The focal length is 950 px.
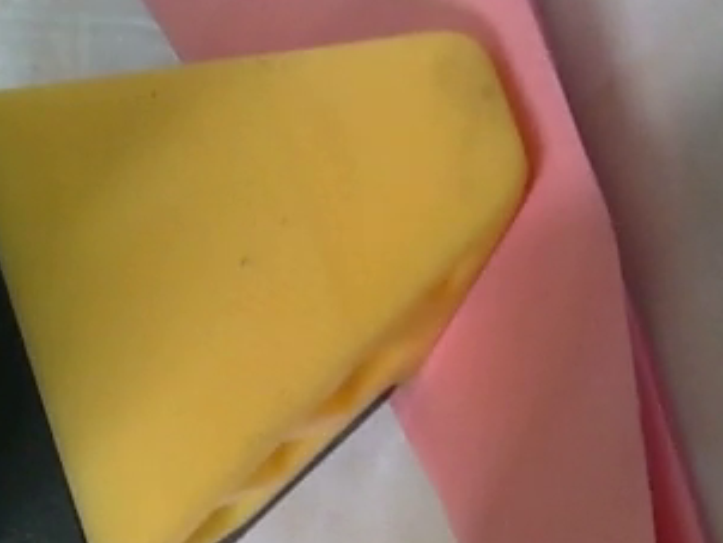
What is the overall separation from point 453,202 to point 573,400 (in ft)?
0.072

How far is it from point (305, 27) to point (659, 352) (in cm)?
5.6

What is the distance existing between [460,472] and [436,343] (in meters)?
0.015

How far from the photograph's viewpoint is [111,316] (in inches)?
3.41

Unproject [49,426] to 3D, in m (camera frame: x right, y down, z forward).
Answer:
(-0.030, 0.015, 0.088)

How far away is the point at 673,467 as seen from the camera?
7.9 centimetres

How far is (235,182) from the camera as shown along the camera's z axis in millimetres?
85

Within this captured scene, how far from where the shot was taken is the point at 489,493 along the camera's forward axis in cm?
9.9

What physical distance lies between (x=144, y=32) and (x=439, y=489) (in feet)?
0.322

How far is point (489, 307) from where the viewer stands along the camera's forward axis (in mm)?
95

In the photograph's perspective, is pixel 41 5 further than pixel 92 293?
Yes

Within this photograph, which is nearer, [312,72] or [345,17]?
[312,72]

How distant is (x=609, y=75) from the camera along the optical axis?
0.275 feet

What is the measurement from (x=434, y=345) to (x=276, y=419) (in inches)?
0.96

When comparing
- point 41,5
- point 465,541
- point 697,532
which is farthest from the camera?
point 41,5

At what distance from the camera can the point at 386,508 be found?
0.382ft

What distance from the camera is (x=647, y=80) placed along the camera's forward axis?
0.265 ft

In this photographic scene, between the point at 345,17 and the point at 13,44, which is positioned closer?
the point at 345,17

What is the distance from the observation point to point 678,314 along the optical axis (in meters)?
0.079

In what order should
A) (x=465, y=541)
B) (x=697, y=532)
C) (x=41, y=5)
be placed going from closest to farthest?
(x=697, y=532) → (x=465, y=541) → (x=41, y=5)

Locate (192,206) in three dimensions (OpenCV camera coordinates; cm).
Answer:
(-1.5, -0.6, 8.5)

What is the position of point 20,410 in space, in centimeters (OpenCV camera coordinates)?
(-3.3, 1.3, 8.9)

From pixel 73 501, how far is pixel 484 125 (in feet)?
0.170
